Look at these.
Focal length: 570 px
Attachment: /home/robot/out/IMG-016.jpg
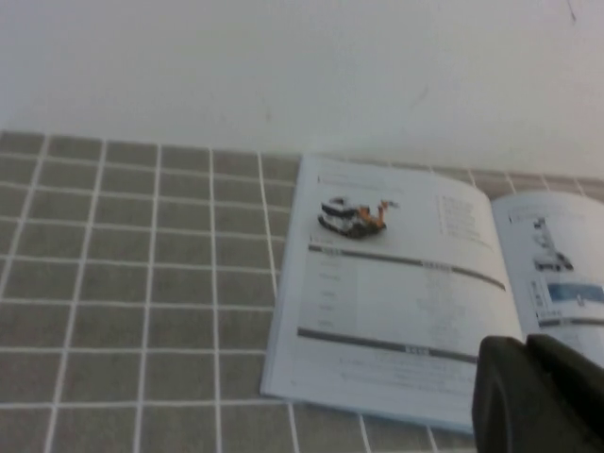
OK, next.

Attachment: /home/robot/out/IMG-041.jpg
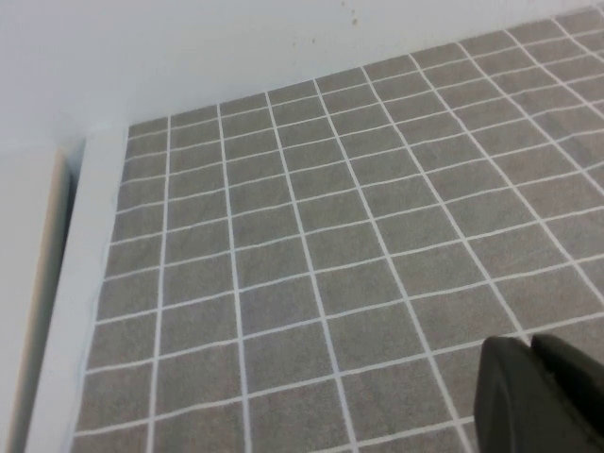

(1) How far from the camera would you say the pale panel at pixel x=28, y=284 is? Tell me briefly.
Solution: About 42.6 cm.
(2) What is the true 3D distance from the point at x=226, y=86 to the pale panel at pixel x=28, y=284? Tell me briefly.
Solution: 29.2 cm
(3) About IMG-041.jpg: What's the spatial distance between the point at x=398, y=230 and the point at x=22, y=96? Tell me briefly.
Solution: Approximately 40.7 cm.
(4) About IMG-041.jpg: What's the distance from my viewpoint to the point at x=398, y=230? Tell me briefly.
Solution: Estimated at 39.7 cm.
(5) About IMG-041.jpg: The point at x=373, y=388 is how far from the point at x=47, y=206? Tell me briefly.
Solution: roughly 35.5 cm
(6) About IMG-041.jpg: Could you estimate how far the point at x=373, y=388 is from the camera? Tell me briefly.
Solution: That's 29.9 cm.
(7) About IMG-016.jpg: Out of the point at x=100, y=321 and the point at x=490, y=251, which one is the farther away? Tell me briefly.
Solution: That's the point at x=490, y=251.
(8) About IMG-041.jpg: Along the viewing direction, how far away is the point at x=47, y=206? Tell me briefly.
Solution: Looks like 51.3 cm.
